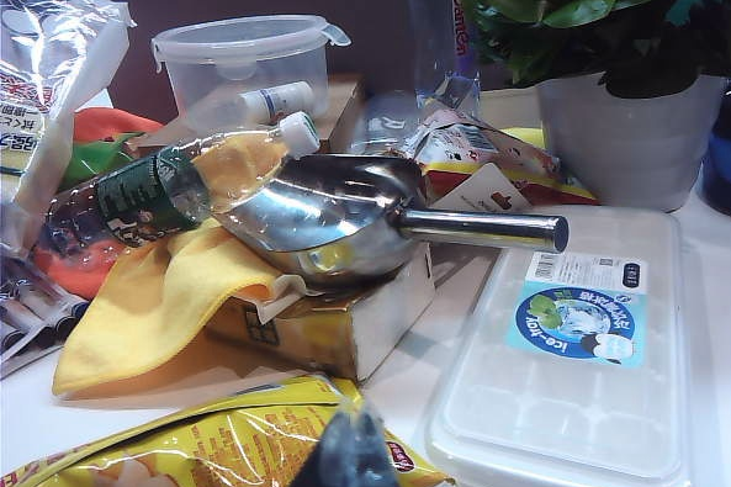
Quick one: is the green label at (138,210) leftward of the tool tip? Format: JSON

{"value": true}

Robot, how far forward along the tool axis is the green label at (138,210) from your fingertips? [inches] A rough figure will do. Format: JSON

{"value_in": 11}

